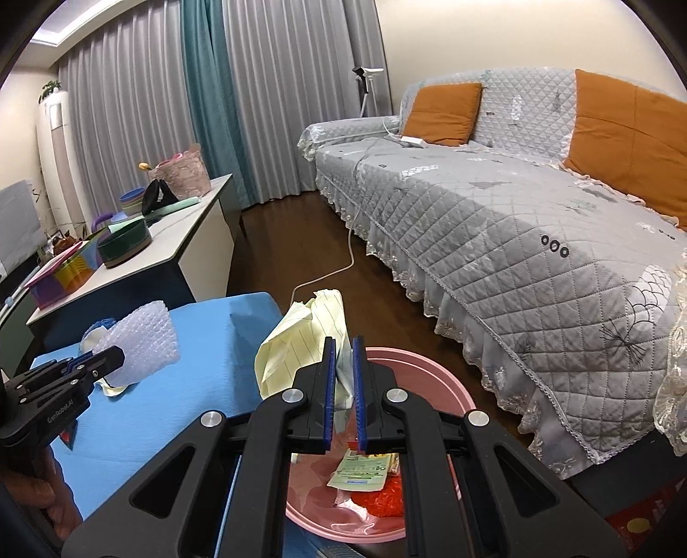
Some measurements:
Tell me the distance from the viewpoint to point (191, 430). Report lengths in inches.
Around 2.3 inches.
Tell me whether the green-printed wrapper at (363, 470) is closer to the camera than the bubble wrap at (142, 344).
No.
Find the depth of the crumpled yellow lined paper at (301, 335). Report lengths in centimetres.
Around 13.3 centimetres.
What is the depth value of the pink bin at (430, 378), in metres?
Around 0.312 metres.
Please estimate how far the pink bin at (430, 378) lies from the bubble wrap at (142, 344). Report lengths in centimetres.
Around 32.3 centimetres.
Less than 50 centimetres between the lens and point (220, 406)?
Yes.
